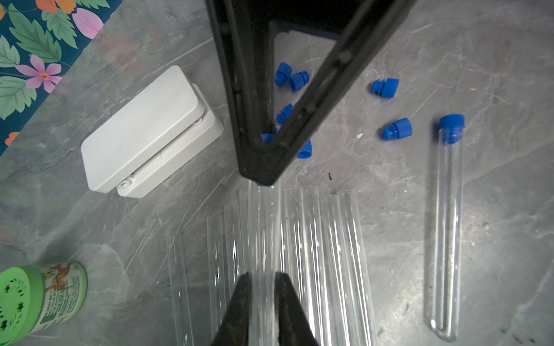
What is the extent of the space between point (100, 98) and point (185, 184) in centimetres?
23.1

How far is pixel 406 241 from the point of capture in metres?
0.159

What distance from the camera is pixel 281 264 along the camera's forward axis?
0.181 meters

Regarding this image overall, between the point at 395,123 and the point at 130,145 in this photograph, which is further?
the point at 130,145

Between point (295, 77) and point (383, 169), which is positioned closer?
point (383, 169)

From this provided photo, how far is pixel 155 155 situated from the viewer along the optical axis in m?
0.218

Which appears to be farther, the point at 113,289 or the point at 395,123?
the point at 113,289

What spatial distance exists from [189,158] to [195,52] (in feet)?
0.499

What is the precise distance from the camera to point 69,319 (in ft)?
0.757

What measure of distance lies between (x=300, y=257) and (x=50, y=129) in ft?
1.494

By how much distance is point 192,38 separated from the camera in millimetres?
287

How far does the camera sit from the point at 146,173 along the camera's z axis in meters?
0.219

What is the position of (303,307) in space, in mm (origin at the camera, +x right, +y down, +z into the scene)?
(13, 47, 73)

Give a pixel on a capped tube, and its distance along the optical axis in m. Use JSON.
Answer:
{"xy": [446, 224], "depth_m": 0.155}

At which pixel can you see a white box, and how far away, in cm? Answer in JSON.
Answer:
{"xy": [143, 128], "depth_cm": 19.3}

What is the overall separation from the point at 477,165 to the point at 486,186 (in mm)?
17

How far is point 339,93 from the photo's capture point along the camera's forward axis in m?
0.066

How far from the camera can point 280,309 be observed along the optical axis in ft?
0.252

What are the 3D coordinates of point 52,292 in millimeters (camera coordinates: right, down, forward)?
(-232, 120, 207)

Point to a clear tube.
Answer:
(263, 233)
